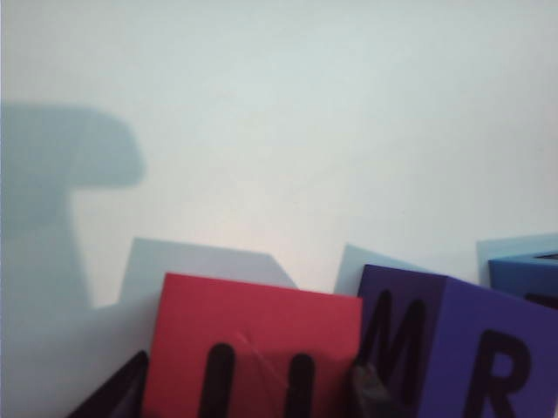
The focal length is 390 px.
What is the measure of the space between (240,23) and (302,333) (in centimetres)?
11.9

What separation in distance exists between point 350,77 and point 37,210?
0.418 ft

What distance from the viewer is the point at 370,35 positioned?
0.171 m

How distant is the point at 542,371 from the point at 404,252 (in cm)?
6.4

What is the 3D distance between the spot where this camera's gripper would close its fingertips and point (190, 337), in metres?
0.016

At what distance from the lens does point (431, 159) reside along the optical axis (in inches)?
6.98

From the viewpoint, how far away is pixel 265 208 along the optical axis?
0.154m

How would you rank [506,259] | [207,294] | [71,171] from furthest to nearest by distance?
[506,259], [71,171], [207,294]

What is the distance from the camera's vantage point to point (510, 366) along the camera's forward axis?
122 mm

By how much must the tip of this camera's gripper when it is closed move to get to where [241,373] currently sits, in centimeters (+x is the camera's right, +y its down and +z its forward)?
(-0.2, 0.3, 0.4)

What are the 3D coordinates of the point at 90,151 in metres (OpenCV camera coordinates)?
(-0.067, -0.020, 0.136)

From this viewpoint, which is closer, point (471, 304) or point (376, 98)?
point (471, 304)

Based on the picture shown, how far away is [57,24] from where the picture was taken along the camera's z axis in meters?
0.135

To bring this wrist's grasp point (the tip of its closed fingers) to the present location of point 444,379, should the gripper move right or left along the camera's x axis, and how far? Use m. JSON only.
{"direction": "right", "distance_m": 0.055}

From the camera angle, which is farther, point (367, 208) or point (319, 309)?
point (367, 208)

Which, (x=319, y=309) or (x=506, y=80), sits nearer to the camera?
(x=319, y=309)

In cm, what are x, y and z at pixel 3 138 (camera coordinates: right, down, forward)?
(-9.2, -2.3, 12.9)

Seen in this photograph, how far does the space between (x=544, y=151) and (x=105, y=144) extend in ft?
0.656

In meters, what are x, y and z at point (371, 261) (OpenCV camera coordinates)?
(0.036, 0.022, 0.166)

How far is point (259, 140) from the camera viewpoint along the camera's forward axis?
0.154 m

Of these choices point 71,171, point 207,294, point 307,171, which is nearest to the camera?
point 207,294

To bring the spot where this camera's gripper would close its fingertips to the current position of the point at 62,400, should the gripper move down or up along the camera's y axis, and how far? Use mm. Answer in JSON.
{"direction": "down", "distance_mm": 25}

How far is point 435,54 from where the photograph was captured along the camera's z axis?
0.181 m

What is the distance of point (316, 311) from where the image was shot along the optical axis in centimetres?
10.6

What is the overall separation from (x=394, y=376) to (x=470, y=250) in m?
0.081

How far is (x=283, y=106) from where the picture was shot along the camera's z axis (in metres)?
0.158

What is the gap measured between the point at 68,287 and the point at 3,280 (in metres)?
0.019
